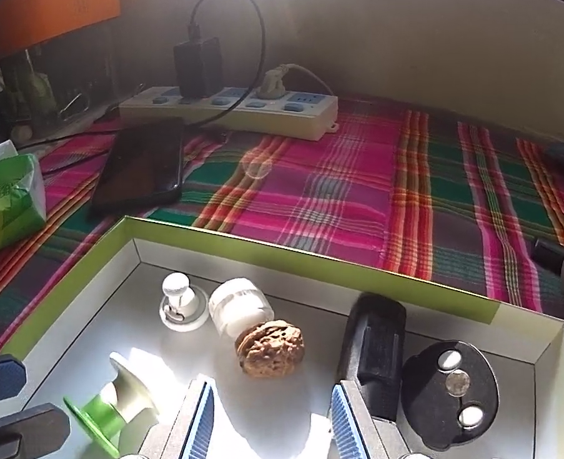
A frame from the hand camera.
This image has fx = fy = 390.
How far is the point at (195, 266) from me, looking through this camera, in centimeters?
It's about 21.1 cm away.
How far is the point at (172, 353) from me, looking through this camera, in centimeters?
It's about 17.5 cm away.
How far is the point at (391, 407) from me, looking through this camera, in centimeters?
It's about 13.2 cm away.
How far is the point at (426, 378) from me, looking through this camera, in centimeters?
It's about 14.5 cm away.
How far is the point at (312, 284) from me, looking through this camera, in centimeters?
It's about 18.7 cm away.
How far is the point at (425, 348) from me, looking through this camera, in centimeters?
It's about 16.9 cm away.
